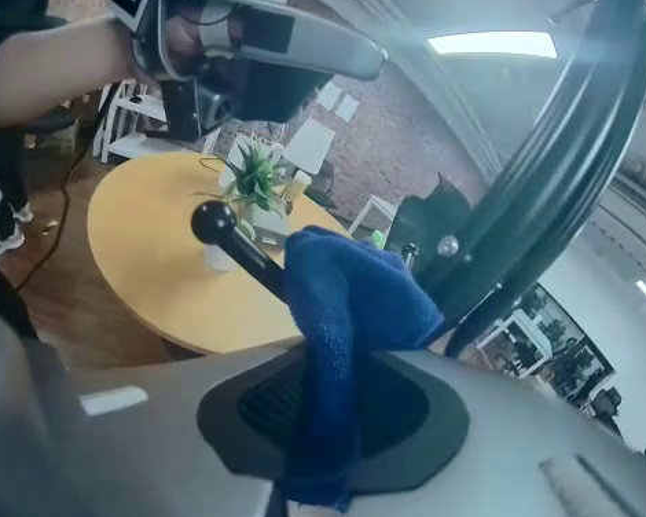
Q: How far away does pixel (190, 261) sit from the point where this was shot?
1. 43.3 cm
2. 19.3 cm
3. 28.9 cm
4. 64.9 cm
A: 1
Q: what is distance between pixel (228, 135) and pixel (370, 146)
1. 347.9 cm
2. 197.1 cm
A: 2
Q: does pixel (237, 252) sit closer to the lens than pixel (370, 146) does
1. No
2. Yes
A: 2
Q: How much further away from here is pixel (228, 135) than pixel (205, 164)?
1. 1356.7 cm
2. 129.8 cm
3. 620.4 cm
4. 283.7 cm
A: 2
